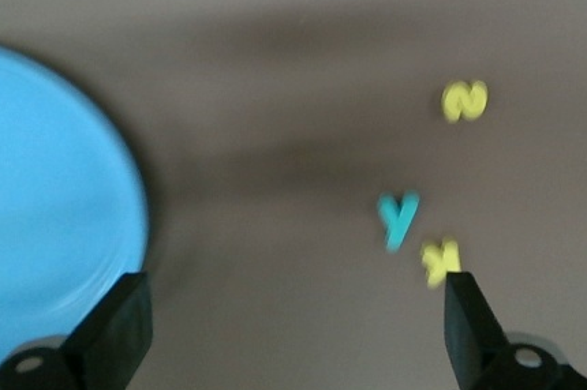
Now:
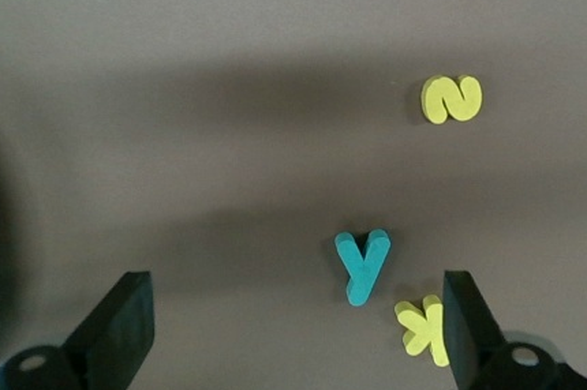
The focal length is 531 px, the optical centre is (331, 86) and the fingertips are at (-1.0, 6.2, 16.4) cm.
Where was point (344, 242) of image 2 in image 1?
[385, 202]
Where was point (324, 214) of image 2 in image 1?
[370, 176]
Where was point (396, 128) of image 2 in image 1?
[423, 121]
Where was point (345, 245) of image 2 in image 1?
[385, 205]
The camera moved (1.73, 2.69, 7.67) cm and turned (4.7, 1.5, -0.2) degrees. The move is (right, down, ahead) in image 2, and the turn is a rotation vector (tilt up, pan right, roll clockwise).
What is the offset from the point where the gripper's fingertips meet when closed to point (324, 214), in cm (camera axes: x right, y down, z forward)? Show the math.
Same point in image 1: (370, 176)
Lens distortion: small
Corrected for the turn = (370, 176) rotated by (-4.7, -1.5, 0.2) degrees = (356, 221)
Shift in x = 356 - 324 = 32 px
Pixels from centre = 356 - 331 = 25 px
Depth = (focal length * move right - pixels from centre * move ahead) / shift = (531 * 1.73 - 25 * 7.67) / 32 = (918.63 - 191.75) / 32 = 726.88 / 32 = 22.7 cm
Right of the camera = (x - centre x) * depth / focal length = (324 - 331) * 22.7 / 531 = -0.3 cm
Down from the camera = (y - centre y) * depth / focal length = (214 - 86) * 22.7 / 531 = 5.5 cm
Offset = (right, down, depth) - fingertips = (-0.3, 5.5, 22.7) - (-1.0, 6.2, 16.4) = (0.7, -0.7, 6.3) cm
Between the fingers? no
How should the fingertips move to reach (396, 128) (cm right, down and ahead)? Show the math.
Same point in image 1: (423, 121)
Lens distortion: small
Corrected for the turn = (423, 121) rotated by (-4.7, -1.5, 0.2) degrees = (409, 165)
Shift in y = 165 - 128 = 37 px
Pixels from centre = 165 - 86 = 79 px
Depth = (focal length * move down - pixels from centre * move ahead) / shift = (531 * 2.69 - 79 * 7.67) / 37 = (1428.39 - 605.93) / 37 = 822.46 / 37 = 22.2 cm
Right of the camera = (x - centre x) * depth / focal length = (396 - 331) * 22.2 / 531 = 2.7 cm
Down from the camera = (y - centre y) * depth / focal length = (128 - 86) * 22.2 / 531 = 1.8 cm
Offset = (right, down, depth) - fingertips = (2.7, 1.8, 22.2) - (-1.0, 6.2, 16.4) = (3.7, -4.4, 5.8) cm
Between the fingers? no
